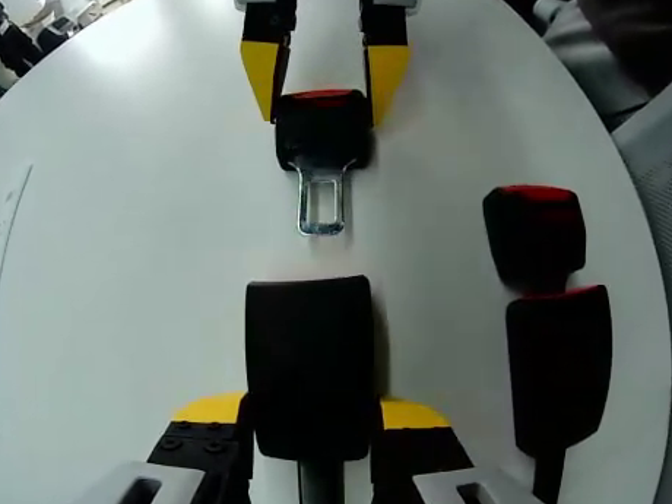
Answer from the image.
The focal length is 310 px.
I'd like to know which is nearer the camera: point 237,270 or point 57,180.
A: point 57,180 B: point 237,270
B
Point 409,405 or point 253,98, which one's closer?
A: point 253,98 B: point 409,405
B
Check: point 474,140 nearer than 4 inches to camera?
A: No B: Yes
A
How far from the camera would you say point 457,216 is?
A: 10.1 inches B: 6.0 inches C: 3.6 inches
B
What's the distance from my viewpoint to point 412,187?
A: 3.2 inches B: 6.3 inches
B
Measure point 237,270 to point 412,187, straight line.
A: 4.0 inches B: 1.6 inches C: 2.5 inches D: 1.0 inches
A
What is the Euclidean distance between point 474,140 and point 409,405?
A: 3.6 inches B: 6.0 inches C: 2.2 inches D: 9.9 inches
B
